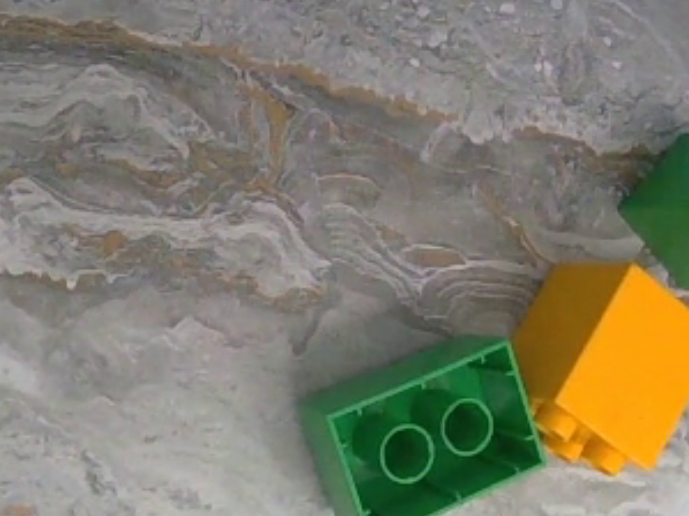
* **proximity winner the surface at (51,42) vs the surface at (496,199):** the surface at (51,42)
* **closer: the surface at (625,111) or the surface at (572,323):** the surface at (572,323)
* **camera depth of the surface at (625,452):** 0.213 m
